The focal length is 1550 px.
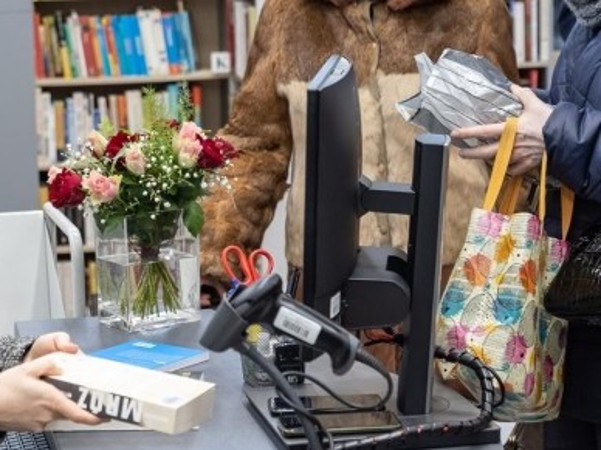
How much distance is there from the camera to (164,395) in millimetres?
1789

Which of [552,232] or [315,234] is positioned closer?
[315,234]

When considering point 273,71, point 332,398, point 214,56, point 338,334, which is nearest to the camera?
point 338,334

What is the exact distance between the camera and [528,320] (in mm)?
2239

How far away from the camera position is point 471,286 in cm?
225

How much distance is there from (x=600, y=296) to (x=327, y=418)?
0.45m

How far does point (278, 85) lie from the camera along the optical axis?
10.2ft

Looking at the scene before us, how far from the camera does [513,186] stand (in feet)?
7.65

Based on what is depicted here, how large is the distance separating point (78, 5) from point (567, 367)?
3981mm

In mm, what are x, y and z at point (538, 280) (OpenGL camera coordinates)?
(341, -79, -2257)

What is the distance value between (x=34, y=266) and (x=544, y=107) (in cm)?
146

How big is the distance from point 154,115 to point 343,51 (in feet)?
1.81

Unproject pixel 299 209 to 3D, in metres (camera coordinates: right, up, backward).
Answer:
(0.00, 0.03, -3.00)

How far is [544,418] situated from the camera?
7.54ft

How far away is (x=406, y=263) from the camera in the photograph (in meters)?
2.12

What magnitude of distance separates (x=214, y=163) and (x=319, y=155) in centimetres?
68

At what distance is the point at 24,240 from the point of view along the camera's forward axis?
337 centimetres

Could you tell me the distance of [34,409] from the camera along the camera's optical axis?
1.80m

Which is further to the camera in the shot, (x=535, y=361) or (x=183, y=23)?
(x=183, y=23)

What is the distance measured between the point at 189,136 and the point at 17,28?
2023 millimetres

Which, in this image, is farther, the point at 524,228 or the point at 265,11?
the point at 265,11

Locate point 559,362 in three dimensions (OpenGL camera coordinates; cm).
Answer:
(38, -20, -233)

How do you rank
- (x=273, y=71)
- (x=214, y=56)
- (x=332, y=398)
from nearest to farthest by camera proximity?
(x=332, y=398) → (x=273, y=71) → (x=214, y=56)
